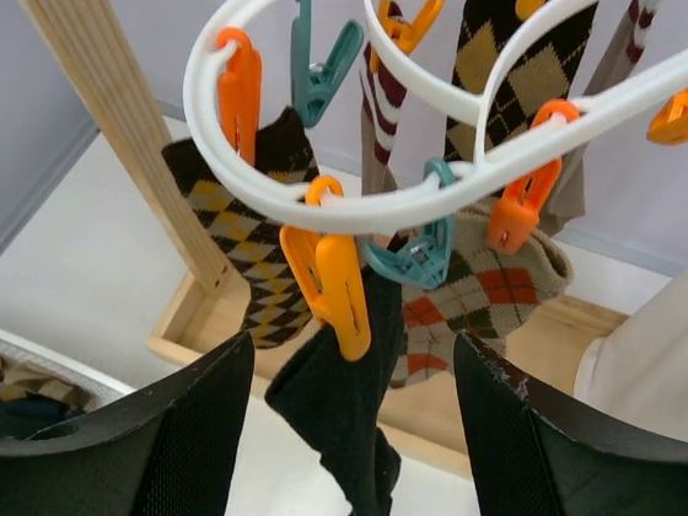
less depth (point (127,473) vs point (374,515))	point (127,473)
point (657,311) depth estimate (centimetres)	45.0
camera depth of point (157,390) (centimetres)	9.8
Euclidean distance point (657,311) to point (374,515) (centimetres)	36.2
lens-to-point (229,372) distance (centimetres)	12.1
